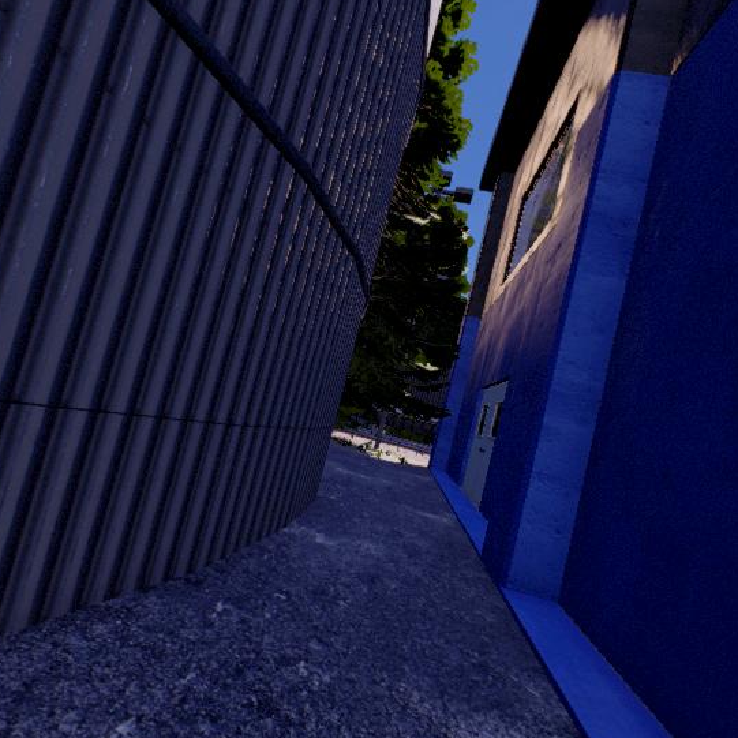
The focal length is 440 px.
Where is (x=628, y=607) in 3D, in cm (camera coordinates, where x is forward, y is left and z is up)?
(287, -168, -156)

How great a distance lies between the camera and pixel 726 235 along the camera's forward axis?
9.48ft

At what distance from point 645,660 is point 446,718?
4.58ft

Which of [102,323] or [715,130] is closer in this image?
[102,323]

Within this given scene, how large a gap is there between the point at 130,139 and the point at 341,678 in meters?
2.65

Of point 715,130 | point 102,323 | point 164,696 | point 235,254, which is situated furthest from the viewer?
point 715,130

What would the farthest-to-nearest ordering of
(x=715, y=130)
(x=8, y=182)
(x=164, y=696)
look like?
(x=715, y=130) → (x=164, y=696) → (x=8, y=182)

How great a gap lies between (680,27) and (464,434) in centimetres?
889

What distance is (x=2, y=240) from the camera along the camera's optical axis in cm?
152

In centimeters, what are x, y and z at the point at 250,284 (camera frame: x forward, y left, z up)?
(274, 76, 53)

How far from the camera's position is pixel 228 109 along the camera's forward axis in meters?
2.34

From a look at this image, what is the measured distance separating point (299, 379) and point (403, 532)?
2519 millimetres

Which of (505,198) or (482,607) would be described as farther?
(505,198)

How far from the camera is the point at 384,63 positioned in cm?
407

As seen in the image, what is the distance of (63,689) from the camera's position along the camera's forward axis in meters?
1.54

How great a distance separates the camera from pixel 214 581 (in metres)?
2.68

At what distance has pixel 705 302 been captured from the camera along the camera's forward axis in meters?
2.92

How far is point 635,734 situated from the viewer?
218 cm

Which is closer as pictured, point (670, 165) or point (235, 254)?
point (235, 254)

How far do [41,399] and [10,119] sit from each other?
1.02 metres

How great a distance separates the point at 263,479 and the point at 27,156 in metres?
2.55

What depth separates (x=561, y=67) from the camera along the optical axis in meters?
10.5

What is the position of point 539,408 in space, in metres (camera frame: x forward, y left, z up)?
(4.13, -1.58, -0.38)
